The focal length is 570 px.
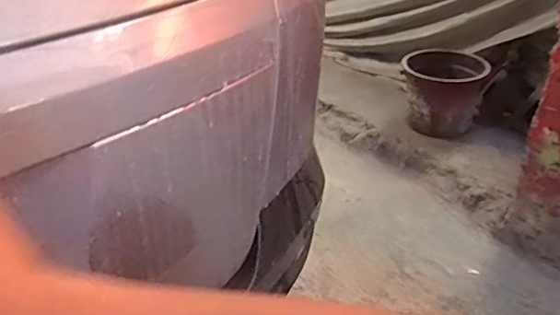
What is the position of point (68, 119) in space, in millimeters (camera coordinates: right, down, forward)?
(-139, -25, 372)

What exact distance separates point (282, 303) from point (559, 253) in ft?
3.847

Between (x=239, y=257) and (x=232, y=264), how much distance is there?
1.2 cm

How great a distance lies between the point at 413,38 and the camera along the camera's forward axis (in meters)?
2.047

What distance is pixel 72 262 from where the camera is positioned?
0.409 m

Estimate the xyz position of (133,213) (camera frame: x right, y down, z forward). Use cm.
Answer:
(-11.3, 4.3, 43.7)

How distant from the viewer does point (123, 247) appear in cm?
44.2

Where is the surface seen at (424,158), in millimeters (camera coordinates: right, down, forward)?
(432, 4, 1697)

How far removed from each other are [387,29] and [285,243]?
1628 mm

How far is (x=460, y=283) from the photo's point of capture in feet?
4.297

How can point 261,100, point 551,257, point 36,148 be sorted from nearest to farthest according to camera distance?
point 36,148 < point 261,100 < point 551,257

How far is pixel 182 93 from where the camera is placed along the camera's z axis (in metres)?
0.437

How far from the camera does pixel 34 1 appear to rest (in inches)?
13.73

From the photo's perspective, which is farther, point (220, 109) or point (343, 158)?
point (343, 158)

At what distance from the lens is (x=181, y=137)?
17.52 inches

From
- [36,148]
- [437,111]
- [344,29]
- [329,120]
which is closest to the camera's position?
[36,148]

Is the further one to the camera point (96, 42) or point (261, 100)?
point (261, 100)

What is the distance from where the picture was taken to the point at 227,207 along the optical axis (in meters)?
0.531

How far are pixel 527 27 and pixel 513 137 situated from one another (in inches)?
12.76

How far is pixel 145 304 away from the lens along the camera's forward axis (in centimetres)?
31.5

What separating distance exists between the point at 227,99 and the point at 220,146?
4.3 cm

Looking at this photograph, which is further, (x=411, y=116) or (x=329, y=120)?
(x=329, y=120)

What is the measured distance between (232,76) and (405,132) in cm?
137.0
